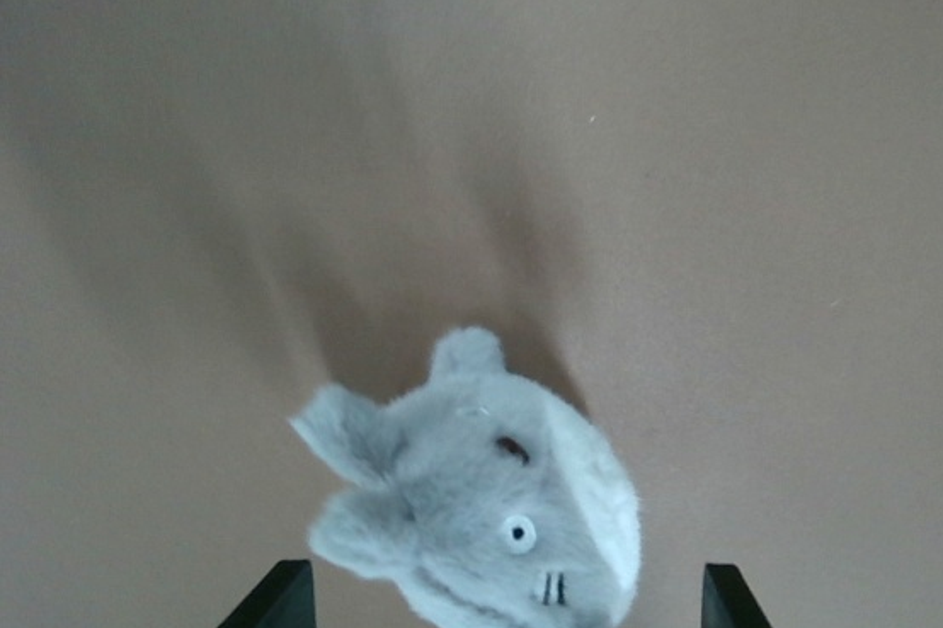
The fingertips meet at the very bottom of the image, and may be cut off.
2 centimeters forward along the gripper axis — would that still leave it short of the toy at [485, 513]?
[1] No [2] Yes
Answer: [1] No
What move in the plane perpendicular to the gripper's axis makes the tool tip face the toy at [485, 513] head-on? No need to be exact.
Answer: 1 centimeter left / 2 centimeters up.
